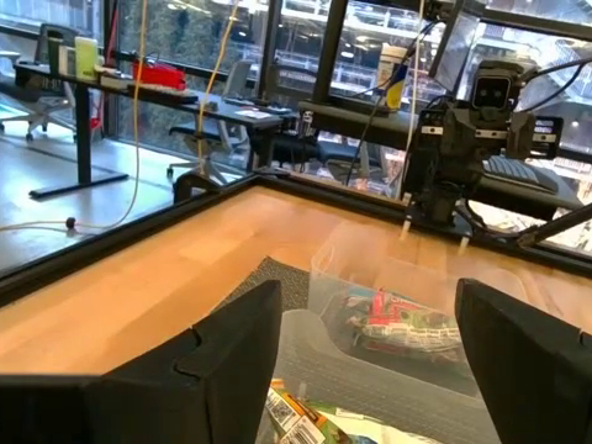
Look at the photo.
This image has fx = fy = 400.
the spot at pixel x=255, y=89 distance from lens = 331.3 cm
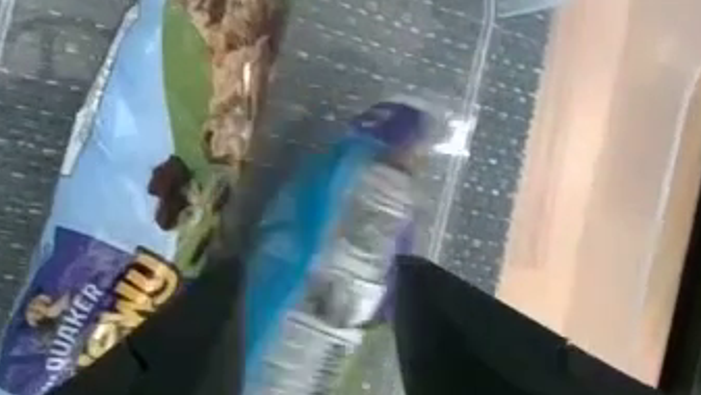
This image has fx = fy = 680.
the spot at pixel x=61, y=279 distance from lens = 12.6 cm
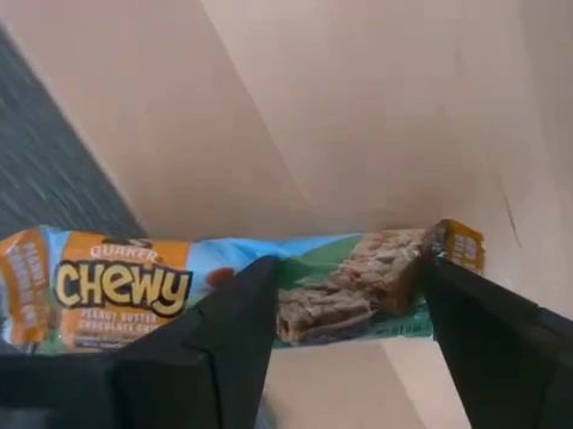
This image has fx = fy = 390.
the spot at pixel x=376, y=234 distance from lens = 10.6 cm
